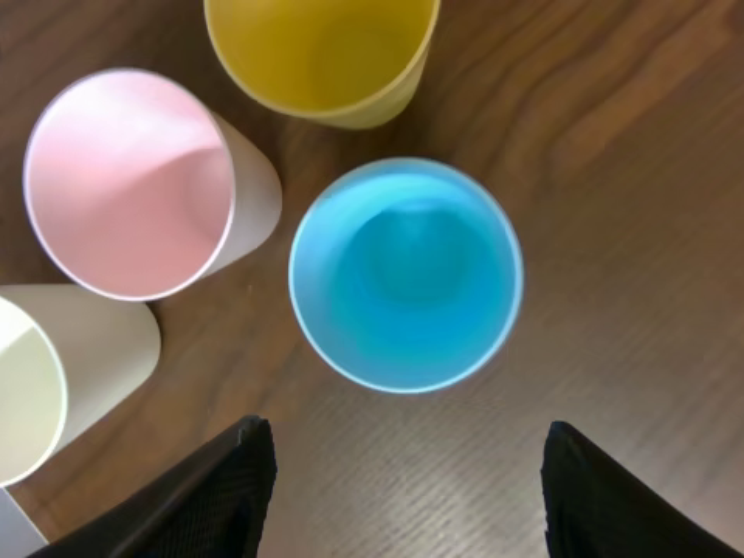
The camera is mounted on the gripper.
the blue cup at column 406, row 276 real width (centimetres): 7.6
which nearer the pink cup at column 129, row 185 or the blue cup at column 406, row 276: pink cup
